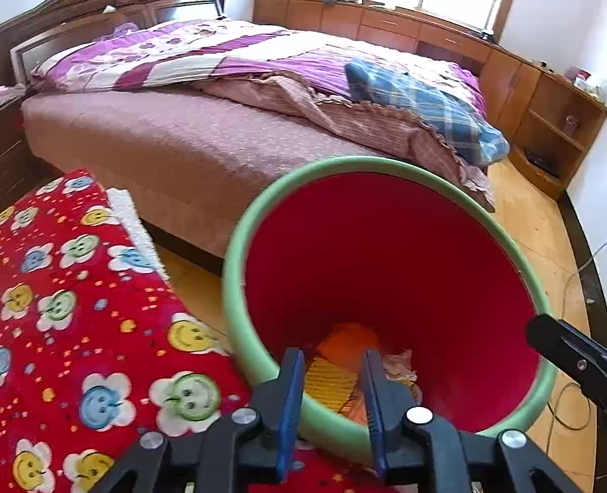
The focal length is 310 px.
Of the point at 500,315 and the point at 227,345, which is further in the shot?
the point at 500,315

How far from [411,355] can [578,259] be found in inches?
58.75

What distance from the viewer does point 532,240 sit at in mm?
1243

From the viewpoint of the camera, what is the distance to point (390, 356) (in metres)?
0.379

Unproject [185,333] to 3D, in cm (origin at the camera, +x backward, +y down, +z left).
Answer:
(-16.7, 4.8, 7.0)

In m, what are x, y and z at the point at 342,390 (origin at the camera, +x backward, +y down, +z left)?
(-0.325, 0.163, -0.042)

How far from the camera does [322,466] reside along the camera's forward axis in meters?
0.119

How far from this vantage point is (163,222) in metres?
0.774

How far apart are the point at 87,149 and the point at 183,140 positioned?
46.0 centimetres

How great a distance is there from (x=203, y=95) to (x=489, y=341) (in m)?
0.850

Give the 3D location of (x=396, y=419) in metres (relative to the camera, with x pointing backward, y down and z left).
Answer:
(-0.073, 0.047, -0.025)

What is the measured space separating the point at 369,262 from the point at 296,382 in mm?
238

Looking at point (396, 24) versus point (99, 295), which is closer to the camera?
point (99, 295)

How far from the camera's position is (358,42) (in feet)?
5.142

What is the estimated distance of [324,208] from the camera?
268mm

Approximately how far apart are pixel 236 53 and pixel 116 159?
635mm

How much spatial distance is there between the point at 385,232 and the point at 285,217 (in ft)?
0.359

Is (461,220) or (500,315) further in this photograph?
(461,220)

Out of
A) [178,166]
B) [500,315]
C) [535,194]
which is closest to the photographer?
[500,315]

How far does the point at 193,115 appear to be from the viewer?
0.668 metres

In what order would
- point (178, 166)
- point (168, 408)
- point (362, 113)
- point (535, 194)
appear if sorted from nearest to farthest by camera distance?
point (168, 408) → point (362, 113) → point (178, 166) → point (535, 194)

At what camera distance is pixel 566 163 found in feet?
5.163

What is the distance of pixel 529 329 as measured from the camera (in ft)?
0.395
